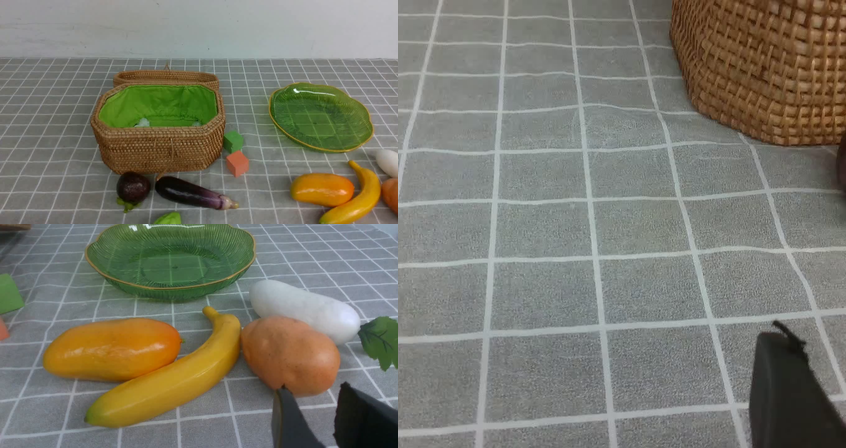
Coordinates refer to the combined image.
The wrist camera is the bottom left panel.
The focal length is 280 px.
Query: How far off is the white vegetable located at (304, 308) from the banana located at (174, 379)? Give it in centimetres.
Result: ~15.3 cm
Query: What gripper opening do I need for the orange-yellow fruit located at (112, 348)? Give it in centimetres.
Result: Looks like 5.7 cm.
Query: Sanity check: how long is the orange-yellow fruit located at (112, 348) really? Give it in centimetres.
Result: It's 11.9 cm long.
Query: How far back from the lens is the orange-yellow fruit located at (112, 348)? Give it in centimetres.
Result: About 23.9 cm.
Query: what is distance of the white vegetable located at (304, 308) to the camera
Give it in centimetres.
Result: 28.9 cm or so.
